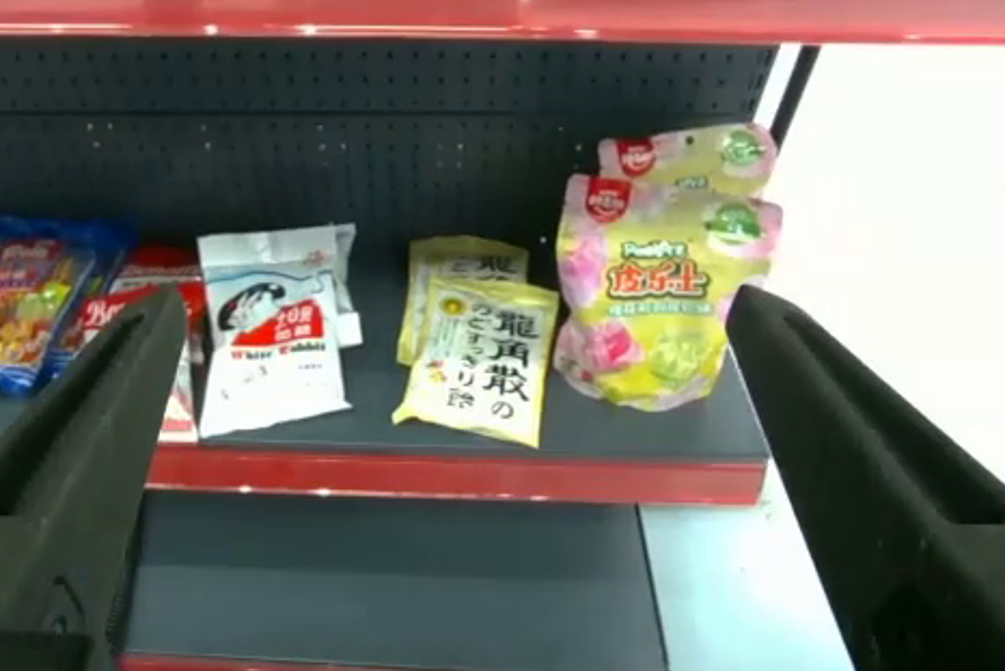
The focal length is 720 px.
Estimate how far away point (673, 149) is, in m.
0.646
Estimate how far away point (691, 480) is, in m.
0.652
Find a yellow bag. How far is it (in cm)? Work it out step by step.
Position in the image: (475, 387)
Edge pixels: (420, 346), (546, 368)
Size in the image = √((546 - 420)² + (368 - 346)²) = 128 px
True size ≈ 12.1 cm
Distance = focal length · true size / size in the image = 720 · 12.1 / 128 = 68.1 cm
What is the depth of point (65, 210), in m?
0.839
